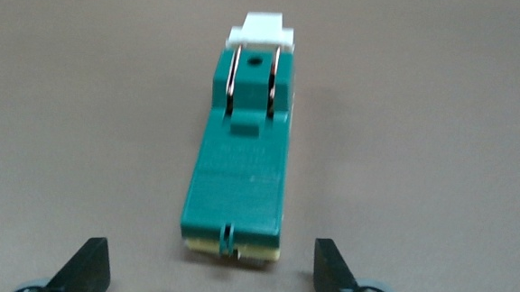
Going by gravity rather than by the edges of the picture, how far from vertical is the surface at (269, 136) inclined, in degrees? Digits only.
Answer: 90
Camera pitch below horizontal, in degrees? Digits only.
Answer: 50
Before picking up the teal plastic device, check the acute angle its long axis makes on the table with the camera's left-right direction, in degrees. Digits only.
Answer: 83
